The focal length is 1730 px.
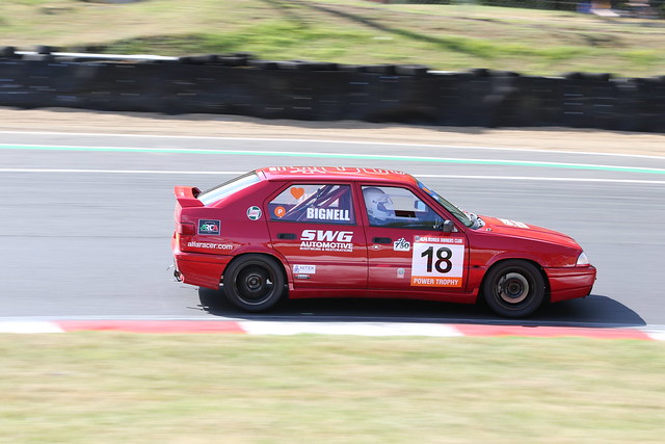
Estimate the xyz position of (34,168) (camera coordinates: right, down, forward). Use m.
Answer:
(-4.69, -0.84, 27.23)

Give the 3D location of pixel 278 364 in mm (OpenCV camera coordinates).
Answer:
(-365, 970, 11773)

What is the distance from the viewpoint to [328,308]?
54.0 feet

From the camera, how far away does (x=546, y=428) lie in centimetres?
951

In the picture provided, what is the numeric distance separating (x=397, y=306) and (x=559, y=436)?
7.44 m

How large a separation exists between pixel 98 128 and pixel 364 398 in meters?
25.2

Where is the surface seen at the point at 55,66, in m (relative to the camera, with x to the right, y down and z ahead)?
(-5.74, -3.23, 35.81)

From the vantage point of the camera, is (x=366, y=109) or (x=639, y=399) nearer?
(x=639, y=399)

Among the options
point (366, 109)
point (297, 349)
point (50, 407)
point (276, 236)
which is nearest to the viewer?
point (50, 407)

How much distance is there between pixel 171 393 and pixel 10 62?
84.9 feet

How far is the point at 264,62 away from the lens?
3644 cm

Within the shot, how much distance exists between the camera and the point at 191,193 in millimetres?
16703

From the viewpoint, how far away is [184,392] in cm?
1045

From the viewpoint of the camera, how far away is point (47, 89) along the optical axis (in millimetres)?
36500

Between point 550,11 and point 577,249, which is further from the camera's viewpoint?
point 550,11

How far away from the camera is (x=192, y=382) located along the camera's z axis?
35.7 ft

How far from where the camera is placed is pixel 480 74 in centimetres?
3672

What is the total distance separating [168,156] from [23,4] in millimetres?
23578

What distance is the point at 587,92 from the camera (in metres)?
38.1

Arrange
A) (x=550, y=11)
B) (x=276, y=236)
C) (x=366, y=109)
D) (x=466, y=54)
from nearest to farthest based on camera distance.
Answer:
(x=276, y=236) → (x=366, y=109) → (x=466, y=54) → (x=550, y=11)

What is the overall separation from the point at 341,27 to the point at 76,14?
7.85m

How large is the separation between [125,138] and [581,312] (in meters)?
17.7

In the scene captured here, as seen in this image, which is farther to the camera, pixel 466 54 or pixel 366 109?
pixel 466 54
